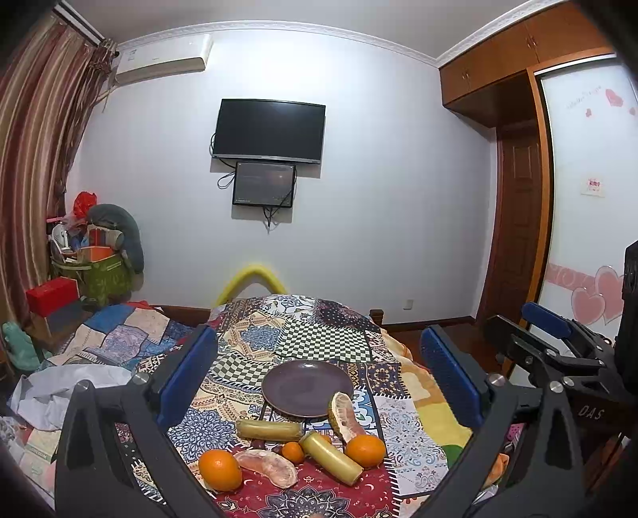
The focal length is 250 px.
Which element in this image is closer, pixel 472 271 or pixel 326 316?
pixel 326 316

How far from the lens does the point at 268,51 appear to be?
4.409ft

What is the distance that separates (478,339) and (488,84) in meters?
2.13

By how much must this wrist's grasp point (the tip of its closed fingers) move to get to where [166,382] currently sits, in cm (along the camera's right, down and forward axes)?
(-5.3, 0.9, -6.5)

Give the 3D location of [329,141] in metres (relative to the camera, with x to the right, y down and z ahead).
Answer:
(0.067, -0.812, 1.585)

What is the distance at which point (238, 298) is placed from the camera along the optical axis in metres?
1.66

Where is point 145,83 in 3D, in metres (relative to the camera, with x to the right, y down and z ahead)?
(-1.381, -1.379, 1.191)

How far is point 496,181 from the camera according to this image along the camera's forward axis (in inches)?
72.81

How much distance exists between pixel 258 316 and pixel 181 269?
1.12 metres

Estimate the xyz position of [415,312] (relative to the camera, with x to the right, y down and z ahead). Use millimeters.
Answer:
(844, 485, 2017)

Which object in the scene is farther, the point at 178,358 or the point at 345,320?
the point at 345,320

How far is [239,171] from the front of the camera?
144.5 centimetres

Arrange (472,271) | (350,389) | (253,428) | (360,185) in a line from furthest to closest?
1. (472,271)
2. (360,185)
3. (350,389)
4. (253,428)

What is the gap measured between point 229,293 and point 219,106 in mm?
1341

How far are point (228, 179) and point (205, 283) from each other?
29.19 inches

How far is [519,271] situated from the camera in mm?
1596

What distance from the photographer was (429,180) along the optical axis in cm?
178.2

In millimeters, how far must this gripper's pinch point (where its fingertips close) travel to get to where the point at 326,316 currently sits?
755

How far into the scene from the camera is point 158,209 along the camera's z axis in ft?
4.73

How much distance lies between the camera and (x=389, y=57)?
4.945ft

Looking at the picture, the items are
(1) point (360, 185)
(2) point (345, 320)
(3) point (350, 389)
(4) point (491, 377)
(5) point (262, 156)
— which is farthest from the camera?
(1) point (360, 185)

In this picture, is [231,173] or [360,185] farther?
[360,185]

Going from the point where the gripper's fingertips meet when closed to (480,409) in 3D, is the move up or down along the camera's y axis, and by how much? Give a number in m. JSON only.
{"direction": "down", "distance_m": 0.017}

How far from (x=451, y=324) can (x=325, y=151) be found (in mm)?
1959

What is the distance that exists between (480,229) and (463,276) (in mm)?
482

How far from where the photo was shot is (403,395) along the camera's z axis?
0.47 m

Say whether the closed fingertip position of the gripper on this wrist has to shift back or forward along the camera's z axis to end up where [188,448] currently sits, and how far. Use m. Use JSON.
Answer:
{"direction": "forward", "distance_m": 0.118}
